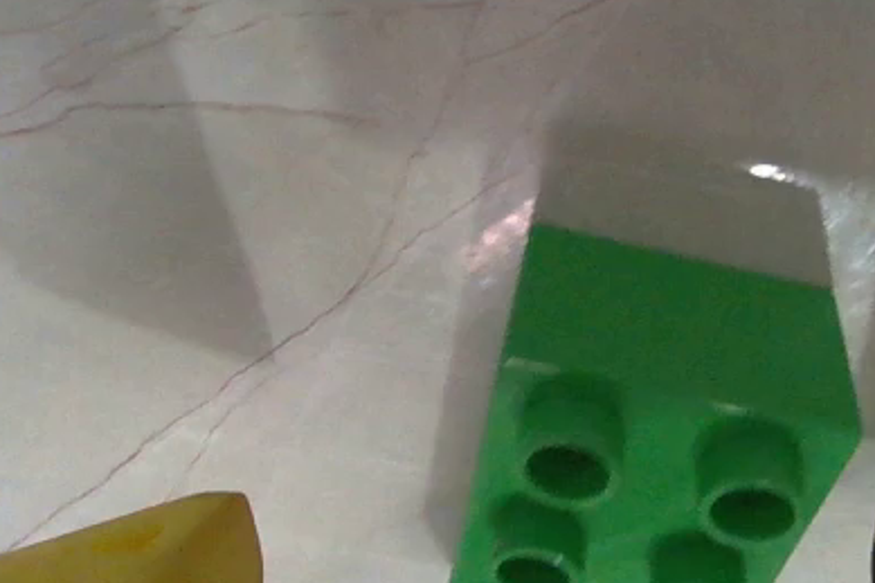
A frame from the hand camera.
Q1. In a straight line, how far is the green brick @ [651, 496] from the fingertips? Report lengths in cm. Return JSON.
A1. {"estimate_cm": 1.6}

